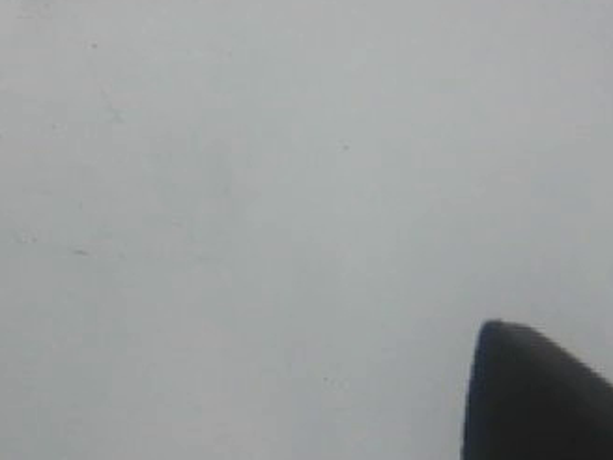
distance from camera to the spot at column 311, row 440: 378 millimetres.
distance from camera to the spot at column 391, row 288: 421 millimetres.
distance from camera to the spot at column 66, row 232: 418 millimetres.
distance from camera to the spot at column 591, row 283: 435 millimetres.
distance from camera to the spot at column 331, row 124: 471 millimetres.
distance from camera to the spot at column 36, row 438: 364 millimetres.
